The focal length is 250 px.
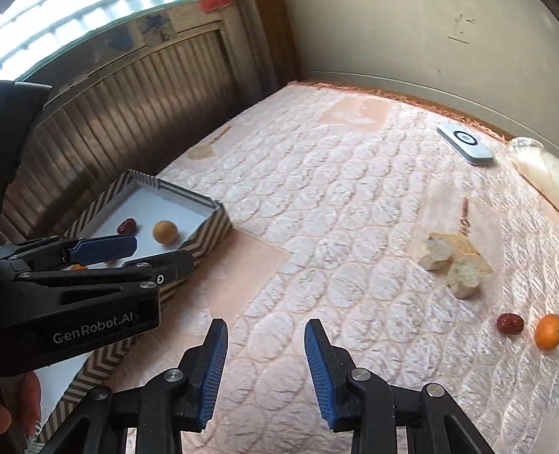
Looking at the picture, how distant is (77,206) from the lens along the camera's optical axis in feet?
1.190

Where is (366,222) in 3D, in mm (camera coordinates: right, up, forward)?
(86, 6, 240)

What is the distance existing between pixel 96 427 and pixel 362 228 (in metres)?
0.242

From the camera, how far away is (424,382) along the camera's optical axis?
13.5 centimetres

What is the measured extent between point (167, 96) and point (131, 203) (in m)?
0.273

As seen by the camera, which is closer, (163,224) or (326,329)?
(326,329)

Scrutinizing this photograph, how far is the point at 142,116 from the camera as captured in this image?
0.424 m

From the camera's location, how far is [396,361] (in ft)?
0.494

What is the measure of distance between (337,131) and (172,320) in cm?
34.0

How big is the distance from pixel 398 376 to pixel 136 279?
0.178 meters

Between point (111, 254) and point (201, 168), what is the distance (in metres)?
0.228

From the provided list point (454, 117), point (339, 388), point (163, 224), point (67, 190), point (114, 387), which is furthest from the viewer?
point (454, 117)

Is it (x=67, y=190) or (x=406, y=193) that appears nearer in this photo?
(x=406, y=193)

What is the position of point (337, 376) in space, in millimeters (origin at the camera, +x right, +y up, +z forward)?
(20, -49, 72)

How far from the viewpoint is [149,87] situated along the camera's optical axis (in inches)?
16.24

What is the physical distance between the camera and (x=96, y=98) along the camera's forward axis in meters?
0.329

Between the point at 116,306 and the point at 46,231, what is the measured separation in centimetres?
43.2

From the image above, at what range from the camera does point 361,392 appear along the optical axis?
2.50 inches

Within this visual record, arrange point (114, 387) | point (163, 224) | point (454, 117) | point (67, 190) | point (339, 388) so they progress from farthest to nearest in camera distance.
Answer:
point (454, 117), point (67, 190), point (163, 224), point (114, 387), point (339, 388)

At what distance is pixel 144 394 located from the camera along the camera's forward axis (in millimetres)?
56

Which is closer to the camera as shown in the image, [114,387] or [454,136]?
[114,387]

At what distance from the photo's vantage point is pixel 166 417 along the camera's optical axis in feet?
0.161

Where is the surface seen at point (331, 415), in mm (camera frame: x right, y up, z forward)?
(17, -56, 61)
